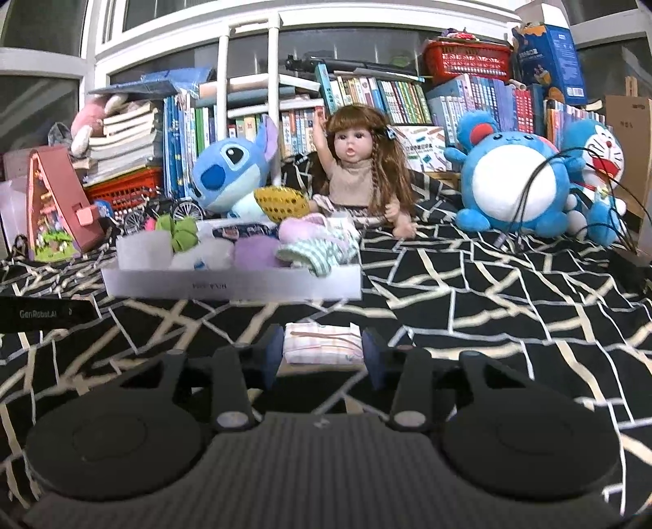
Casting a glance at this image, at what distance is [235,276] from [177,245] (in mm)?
155

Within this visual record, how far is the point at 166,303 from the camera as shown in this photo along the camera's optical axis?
0.282 meters

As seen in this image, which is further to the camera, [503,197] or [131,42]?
[131,42]

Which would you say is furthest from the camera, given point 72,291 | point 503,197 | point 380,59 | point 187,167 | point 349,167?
point 380,59

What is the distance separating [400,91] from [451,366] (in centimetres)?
65.1

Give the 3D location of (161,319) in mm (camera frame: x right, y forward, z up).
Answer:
(-151, 255, -57)

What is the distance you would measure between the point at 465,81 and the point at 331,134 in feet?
1.126

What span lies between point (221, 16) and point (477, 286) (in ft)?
2.914

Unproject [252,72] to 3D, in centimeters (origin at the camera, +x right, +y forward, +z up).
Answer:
(-20.0, 74.5, 54.2)

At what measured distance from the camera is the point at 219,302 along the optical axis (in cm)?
28.1

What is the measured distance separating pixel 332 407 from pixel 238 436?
124 mm

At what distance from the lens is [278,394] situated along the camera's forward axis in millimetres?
170

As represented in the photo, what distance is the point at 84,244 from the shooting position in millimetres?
478

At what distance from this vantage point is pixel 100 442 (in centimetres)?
4.0

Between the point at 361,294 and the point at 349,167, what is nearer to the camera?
the point at 361,294

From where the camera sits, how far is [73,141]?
475 mm

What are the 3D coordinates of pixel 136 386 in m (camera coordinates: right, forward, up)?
(-0.052, 0.069, -0.036)

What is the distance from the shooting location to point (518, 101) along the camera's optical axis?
529 mm

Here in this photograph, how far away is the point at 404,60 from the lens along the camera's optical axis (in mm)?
736

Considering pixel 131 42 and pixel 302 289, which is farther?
pixel 131 42

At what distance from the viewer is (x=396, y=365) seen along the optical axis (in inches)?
3.55

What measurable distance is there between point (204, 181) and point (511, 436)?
1.645 feet

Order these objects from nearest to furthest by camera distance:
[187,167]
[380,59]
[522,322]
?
[522,322] < [187,167] < [380,59]
